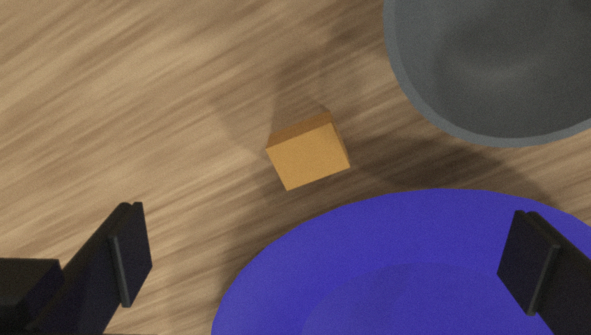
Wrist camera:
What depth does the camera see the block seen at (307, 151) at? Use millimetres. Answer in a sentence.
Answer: From where the picture was taken, the block seen at (307, 151) is about 129 millimetres away.
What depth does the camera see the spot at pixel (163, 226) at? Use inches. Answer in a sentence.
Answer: The distance between the lens and the spot at pixel (163, 226) is 6.4 inches.
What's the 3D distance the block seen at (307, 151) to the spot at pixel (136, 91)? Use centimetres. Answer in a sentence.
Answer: The Euclidean distance from the block seen at (307, 151) to the spot at pixel (136, 91) measures 6.6 centimetres.
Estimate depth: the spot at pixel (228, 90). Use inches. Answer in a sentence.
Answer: In camera coordinates, the spot at pixel (228, 90) has a depth of 5.3 inches.
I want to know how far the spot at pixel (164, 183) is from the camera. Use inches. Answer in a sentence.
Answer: Relative to the camera, the spot at pixel (164, 183) sits at a depth of 6.1 inches.
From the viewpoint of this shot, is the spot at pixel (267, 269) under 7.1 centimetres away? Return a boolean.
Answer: False
